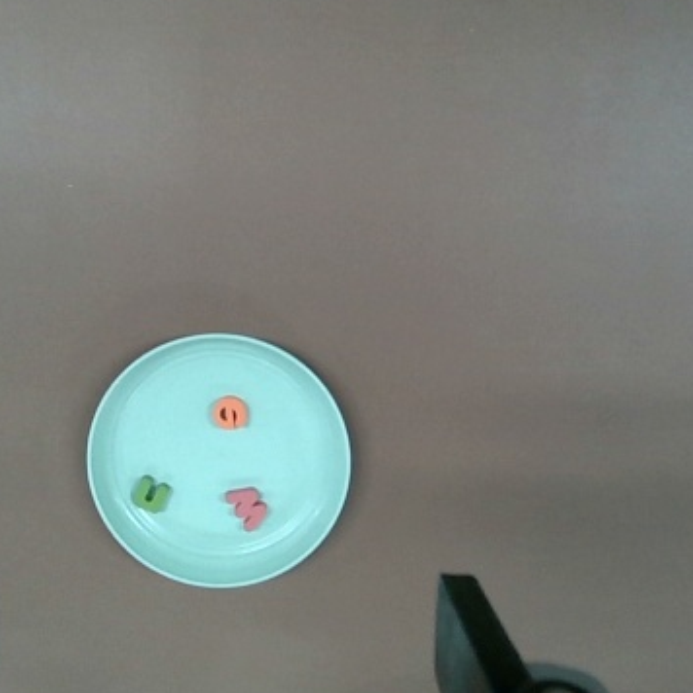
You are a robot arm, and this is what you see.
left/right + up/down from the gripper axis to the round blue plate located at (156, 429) Left by 7.4 centimetres and down by 7.6 centimetres
